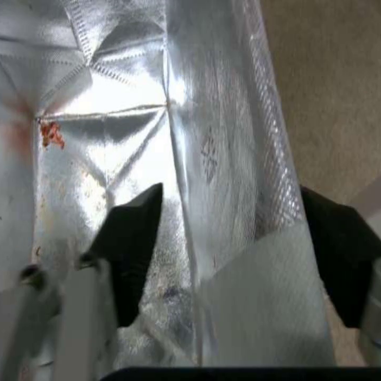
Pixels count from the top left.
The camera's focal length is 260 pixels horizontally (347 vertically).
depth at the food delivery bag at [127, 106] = 37.5 cm
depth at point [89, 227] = 32.2 cm
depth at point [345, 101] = 43.9 cm
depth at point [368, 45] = 49.3 cm
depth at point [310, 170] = 39.5 cm
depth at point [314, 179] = 39.1 cm
